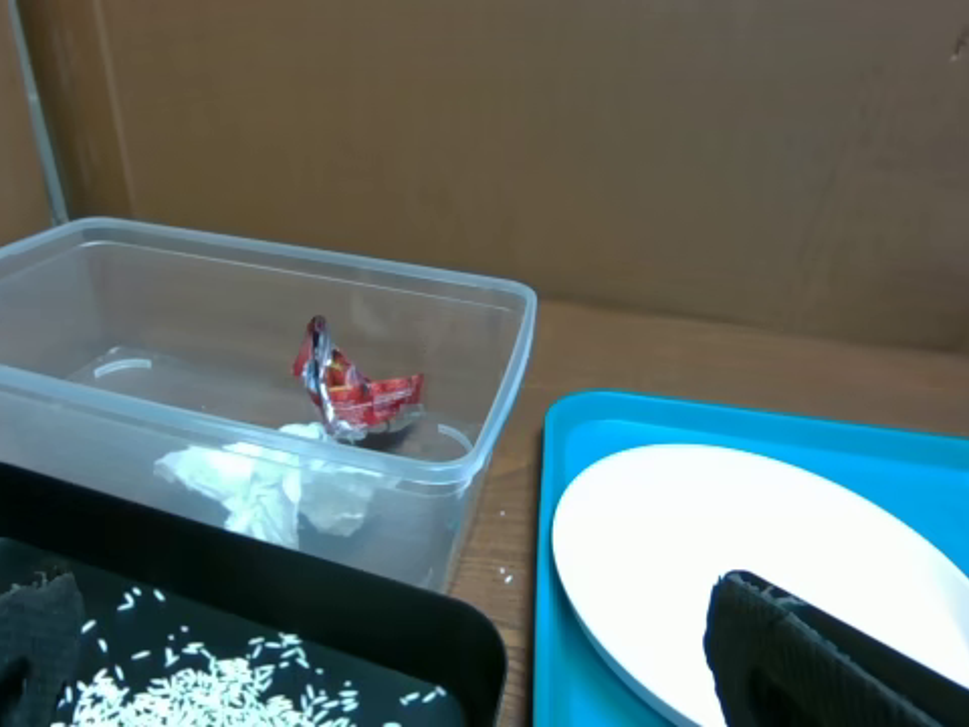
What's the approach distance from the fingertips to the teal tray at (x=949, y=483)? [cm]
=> 25.1 centimetres
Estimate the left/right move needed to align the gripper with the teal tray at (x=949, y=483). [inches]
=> right: 13.2 inches
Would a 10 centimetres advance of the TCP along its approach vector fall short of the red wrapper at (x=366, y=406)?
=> yes
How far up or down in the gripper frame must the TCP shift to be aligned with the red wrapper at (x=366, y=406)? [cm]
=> down: 9.9 centimetres
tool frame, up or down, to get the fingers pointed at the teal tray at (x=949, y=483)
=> down
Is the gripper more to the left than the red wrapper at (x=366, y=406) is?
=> no
